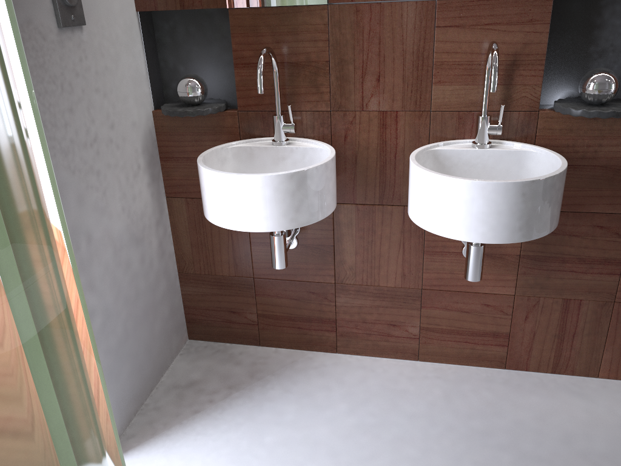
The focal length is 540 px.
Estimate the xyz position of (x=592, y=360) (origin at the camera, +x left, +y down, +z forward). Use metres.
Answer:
(-1.00, 0.45, 1.90)

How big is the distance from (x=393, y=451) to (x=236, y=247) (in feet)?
2.94

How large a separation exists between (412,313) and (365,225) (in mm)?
384

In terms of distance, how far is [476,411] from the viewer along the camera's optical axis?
71.0 inches

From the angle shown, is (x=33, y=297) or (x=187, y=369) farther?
(x=187, y=369)

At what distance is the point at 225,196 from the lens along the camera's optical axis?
1484mm

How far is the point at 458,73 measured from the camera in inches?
63.4

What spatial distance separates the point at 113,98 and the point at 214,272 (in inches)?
29.7

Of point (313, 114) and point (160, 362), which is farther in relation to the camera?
point (160, 362)

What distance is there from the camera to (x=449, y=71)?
63.5 inches

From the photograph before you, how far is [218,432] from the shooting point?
176 cm

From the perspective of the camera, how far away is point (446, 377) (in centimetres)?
197

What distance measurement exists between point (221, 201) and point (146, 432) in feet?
2.79

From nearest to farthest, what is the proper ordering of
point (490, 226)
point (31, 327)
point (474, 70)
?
point (31, 327)
point (490, 226)
point (474, 70)

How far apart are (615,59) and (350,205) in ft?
3.01

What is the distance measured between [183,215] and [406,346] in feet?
3.20

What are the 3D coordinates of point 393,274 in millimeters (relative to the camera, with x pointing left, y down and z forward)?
(-297, 149, 1930)

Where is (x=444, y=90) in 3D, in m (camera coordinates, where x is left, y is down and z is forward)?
(-0.41, -0.43, 1.64)

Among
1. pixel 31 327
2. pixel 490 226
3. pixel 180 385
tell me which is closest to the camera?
pixel 31 327

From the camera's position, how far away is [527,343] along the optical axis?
76.0 inches

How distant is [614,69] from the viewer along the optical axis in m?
1.62

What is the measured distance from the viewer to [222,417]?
71.9 inches

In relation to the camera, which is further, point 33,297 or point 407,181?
point 407,181
